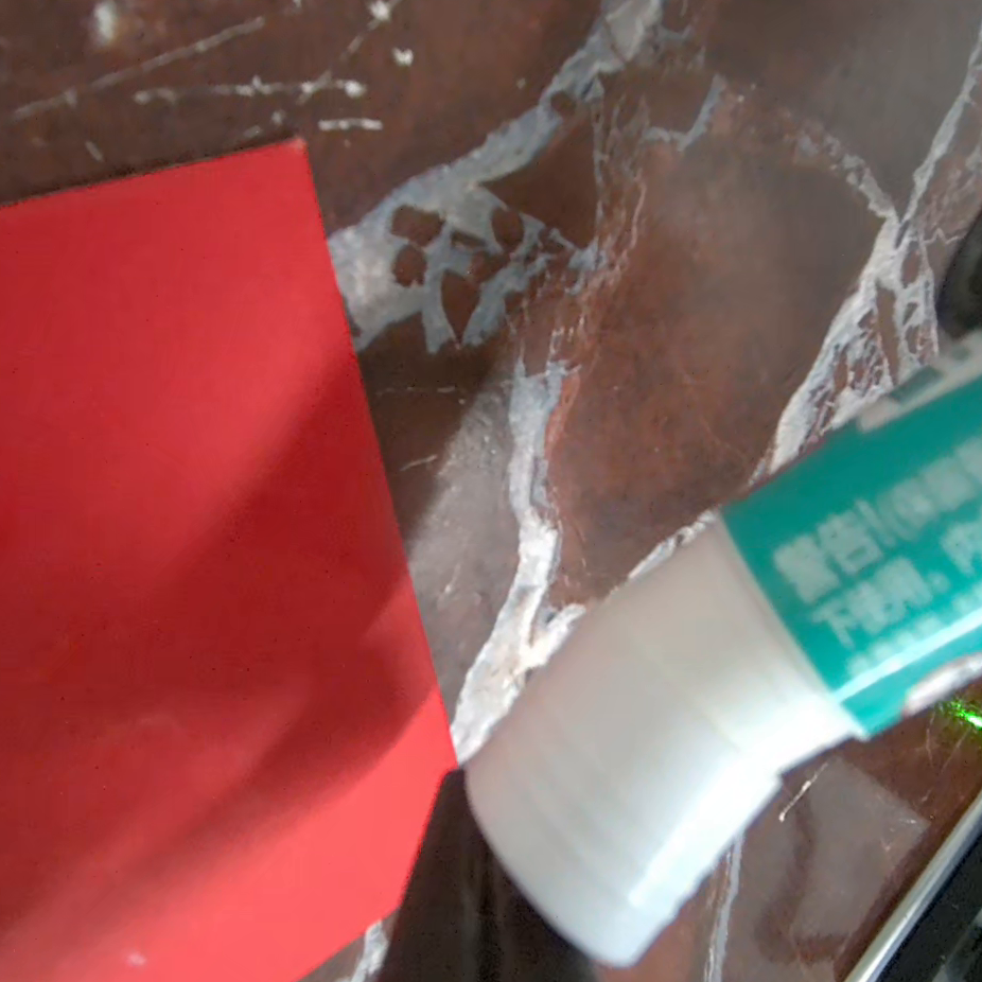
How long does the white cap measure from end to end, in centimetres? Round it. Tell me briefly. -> The span of the white cap along its longest direction is 3 centimeters.
